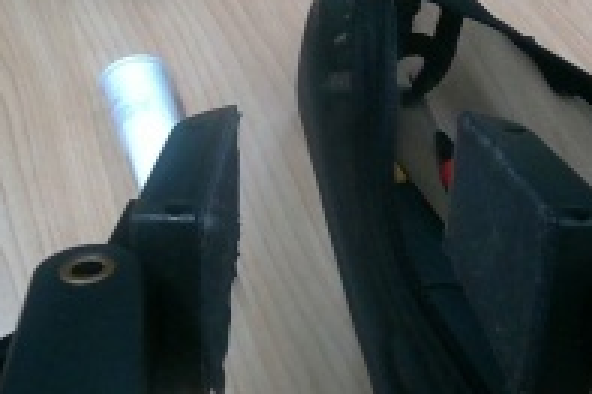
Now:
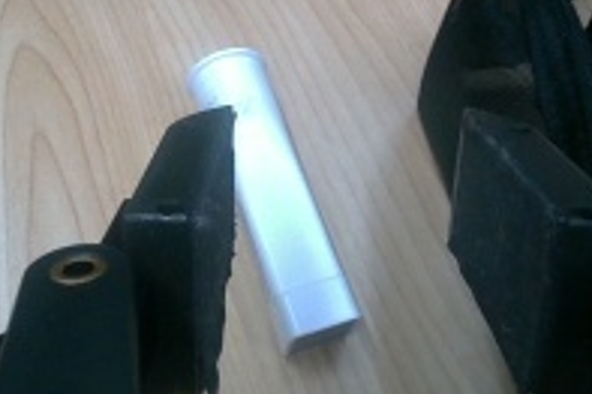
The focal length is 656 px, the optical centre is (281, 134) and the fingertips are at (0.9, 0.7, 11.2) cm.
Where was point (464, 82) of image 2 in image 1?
[317, 82]
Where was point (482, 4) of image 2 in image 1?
[332, 21]
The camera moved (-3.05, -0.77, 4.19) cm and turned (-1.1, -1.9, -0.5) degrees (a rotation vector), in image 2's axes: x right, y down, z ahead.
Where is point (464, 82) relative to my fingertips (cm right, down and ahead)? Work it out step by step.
In image 1: (317, 82)
Lens distortion: small
Without the rotation = (317, 82) rotated by (1.1, 1.9, 0.5) degrees = (339, 70)
Shift in x = 339 - 464 = -125 px
Pixels from centre = 339 - 281 = 58 px
Depth = (focal length · move right - pixels from centre · move ahead) / shift = (656 · (-3.05) - 58 · 4.19) / (-125) = (-2000.8 - 243.02) / (-125) = -2243.82 / (-125) = 18.0 cm
Right of the camera = (x - centre x) · depth / focal length = (464 - 281) · 18.0 / 656 = 5.0 cm
Down from the camera = (y - centre y) · depth / focal length = (82 - 134) · 18.0 / 656 = -1.4 cm
From the fingertips = (right, down, depth) - fingertips = (5.0, -1.4, 18.0) - (0.9, 0.7, 11.2) = (4.1, -2.1, 6.8) cm
If I closed now, would that point be between the fingertips? no
